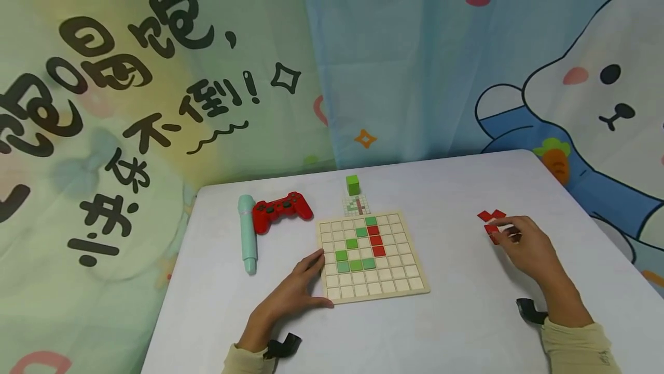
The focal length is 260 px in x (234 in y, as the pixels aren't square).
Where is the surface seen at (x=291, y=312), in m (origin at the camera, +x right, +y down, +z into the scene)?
(-0.060, 0.269, 0.494)

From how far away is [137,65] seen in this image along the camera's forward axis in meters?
0.468

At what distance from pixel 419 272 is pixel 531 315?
0.194 meters

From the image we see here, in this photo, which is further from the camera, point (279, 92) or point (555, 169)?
point (555, 169)

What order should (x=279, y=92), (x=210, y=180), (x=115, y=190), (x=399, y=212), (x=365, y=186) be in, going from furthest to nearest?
(x=210, y=180) → (x=365, y=186) → (x=399, y=212) → (x=279, y=92) → (x=115, y=190)

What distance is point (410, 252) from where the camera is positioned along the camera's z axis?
0.578 m

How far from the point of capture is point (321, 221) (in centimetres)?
65.8

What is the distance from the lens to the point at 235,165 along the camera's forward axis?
774 millimetres

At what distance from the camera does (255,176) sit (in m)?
0.818

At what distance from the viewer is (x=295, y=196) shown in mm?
678

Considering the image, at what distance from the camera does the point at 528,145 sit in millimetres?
712

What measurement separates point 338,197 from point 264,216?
204 mm

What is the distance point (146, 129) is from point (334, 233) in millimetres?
501

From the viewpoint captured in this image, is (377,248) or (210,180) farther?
(210,180)

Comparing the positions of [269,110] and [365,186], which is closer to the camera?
[269,110]

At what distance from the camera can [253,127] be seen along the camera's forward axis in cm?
67.4

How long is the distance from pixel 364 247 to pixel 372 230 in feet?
0.173

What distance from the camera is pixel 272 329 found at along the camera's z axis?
0.471 metres

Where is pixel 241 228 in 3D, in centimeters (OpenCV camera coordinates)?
(-20.4, 11.4, 64.5)

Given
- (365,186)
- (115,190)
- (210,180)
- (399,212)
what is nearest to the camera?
(115,190)

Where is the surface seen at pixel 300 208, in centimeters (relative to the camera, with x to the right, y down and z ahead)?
(-5.8, 6.1, 66.2)

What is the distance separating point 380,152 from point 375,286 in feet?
1.371

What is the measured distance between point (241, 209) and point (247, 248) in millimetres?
120
